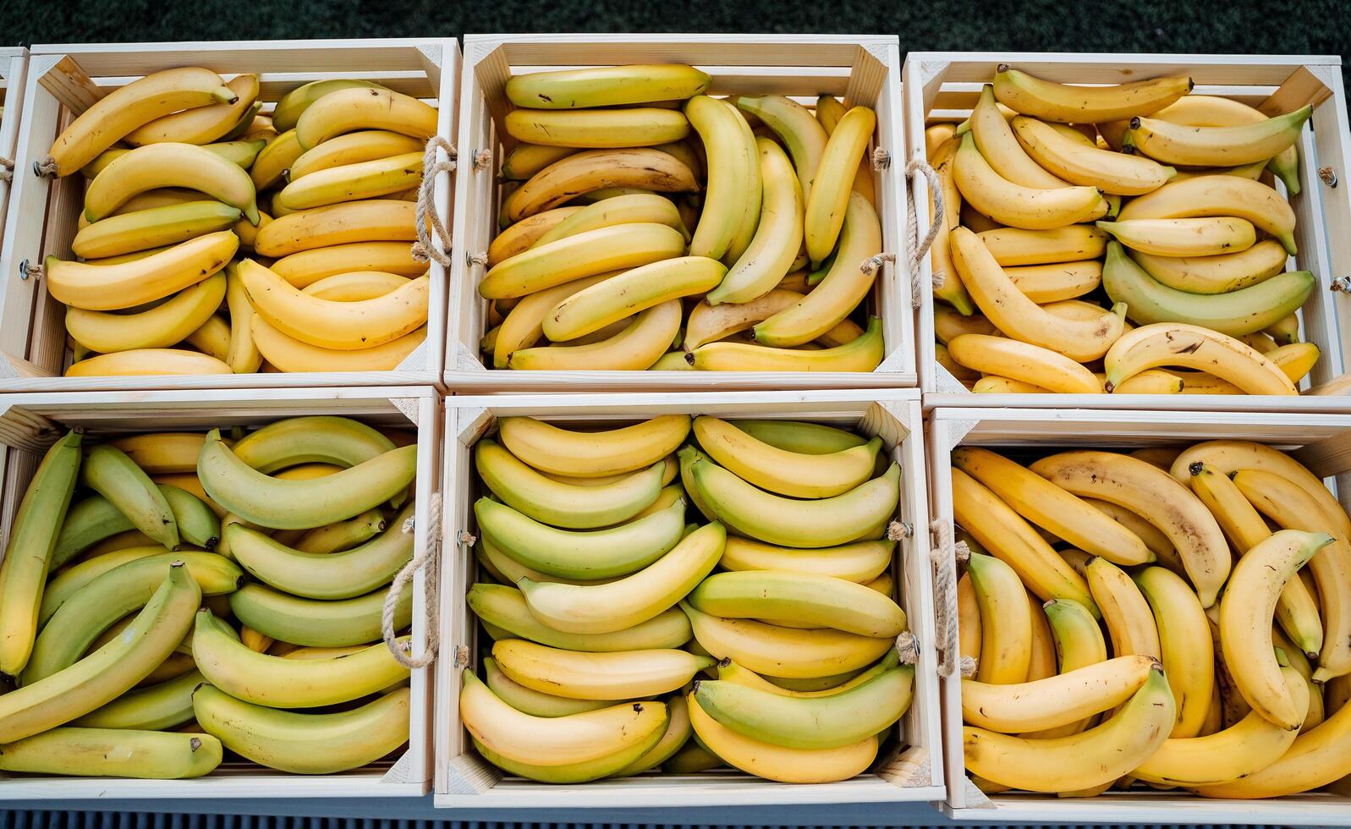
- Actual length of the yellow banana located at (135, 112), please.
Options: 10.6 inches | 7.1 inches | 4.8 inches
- 7.1 inches
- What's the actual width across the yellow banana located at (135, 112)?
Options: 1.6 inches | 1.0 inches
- 1.6 inches
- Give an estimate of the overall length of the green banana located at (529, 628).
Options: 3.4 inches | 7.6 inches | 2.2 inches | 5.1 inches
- 7.6 inches
